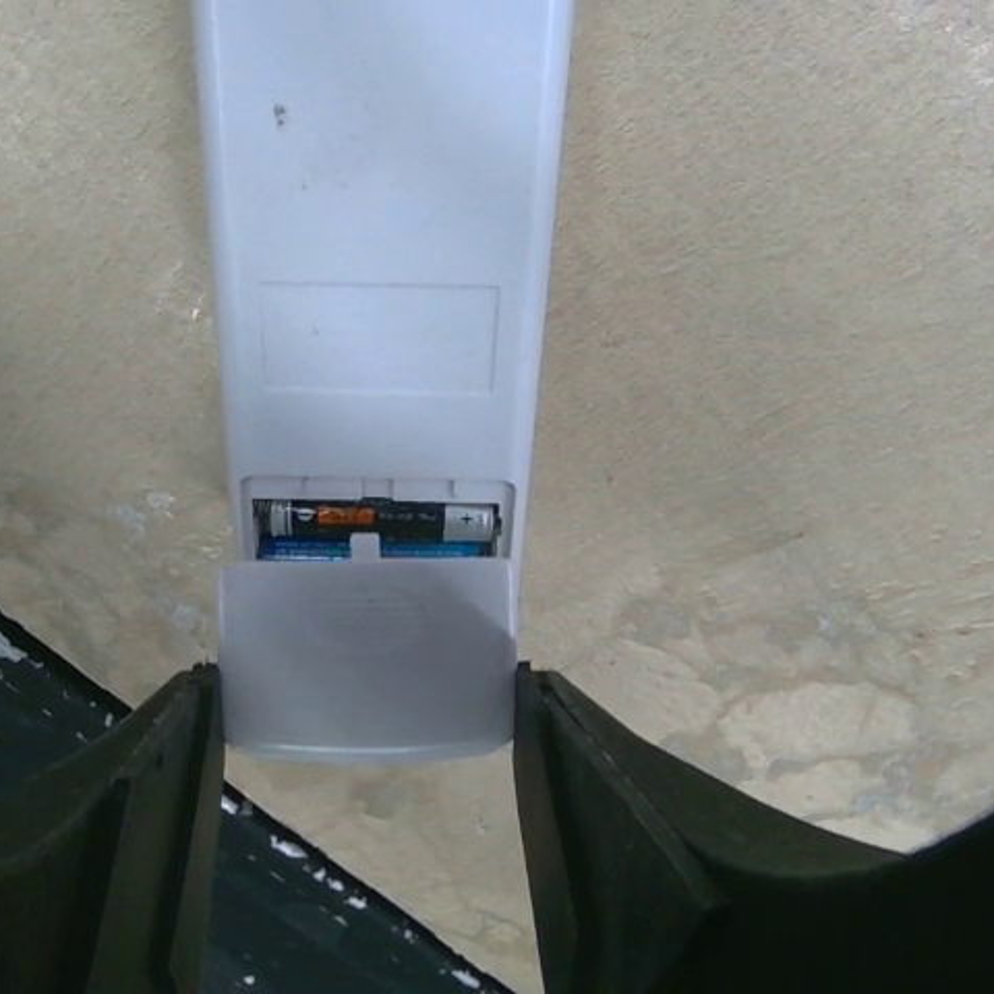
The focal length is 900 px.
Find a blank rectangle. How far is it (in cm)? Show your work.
Location: (359, 340)
Edges: (263, 337), (495, 341)
Apparent span = sqrt((495 - 263)^2 + (341 - 337)^2) = 232 px
Physical span: about 3.7 cm
Depth = focal length * physical span / apparent span = 900 * 3.7 / 232 = 14.4 cm
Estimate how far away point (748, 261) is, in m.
0.16
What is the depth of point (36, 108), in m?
0.15
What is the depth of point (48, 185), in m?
0.15
